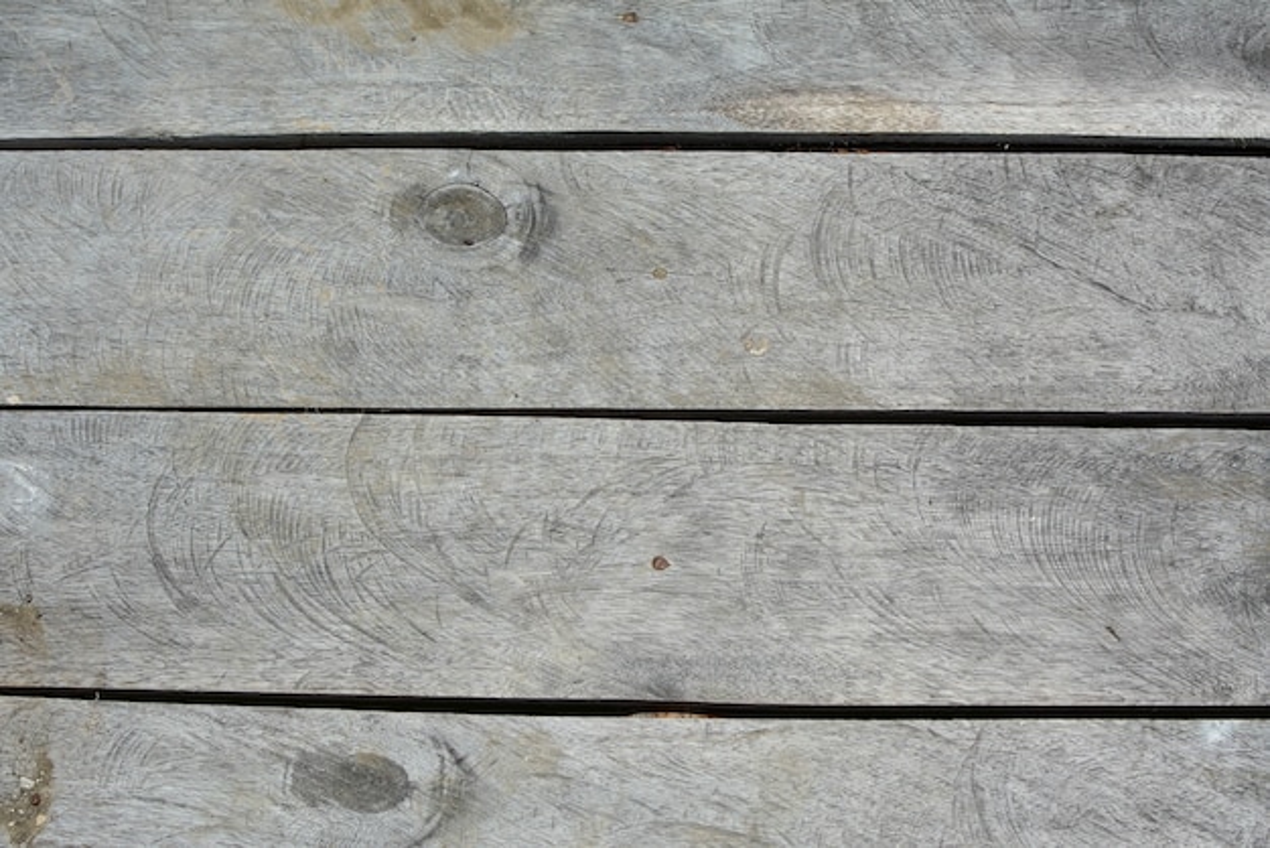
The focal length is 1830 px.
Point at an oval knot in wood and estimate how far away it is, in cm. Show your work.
Location: (463, 216)
Edge pixels: (420, 212), (506, 220)
Size in the image = √((506 - 420)² + (220 - 212)²) = 86 px
True size ≈ 4.8 cm
Depth = focal length · true size / size in the image = 1830 · 4.8 / 86 = 102.1 cm
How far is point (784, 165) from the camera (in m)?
1.03
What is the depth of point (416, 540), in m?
1.00
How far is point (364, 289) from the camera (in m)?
1.02
